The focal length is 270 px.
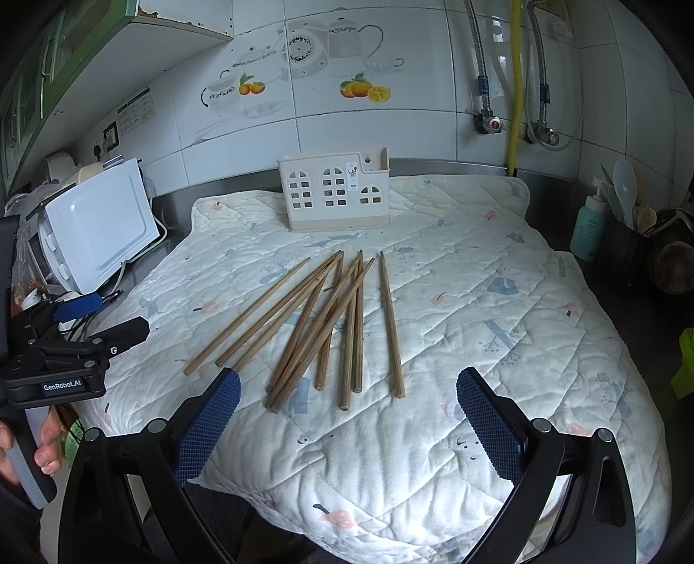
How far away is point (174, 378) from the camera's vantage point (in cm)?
22.9

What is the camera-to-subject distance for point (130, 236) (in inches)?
19.61

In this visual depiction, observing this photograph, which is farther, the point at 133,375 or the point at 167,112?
the point at 167,112

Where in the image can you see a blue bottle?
[588, 227]

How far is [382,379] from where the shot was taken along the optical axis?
221 mm

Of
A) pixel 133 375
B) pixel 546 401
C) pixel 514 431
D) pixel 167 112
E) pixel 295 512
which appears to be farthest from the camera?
pixel 167 112

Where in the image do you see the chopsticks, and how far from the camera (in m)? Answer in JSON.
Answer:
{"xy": [330, 320], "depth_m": 0.272}

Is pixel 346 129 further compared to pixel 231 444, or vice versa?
pixel 346 129

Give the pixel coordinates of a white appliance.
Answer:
(100,225)

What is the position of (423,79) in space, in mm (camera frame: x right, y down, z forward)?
(152, -424, 380)

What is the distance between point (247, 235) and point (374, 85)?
0.41m

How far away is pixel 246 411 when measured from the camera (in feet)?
0.66

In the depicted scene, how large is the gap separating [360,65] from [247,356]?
21.51 inches

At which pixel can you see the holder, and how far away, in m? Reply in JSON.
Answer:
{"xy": [334, 190], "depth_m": 0.439}

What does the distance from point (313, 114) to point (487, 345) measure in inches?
20.57

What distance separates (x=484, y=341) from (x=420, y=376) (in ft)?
0.26

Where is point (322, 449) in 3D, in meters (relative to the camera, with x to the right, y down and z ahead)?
(-0.017, 0.112, 0.171)

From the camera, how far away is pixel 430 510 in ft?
0.42

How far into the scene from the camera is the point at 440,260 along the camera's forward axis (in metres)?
0.37

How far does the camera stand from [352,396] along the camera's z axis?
20.9cm

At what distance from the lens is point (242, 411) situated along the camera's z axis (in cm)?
20.1
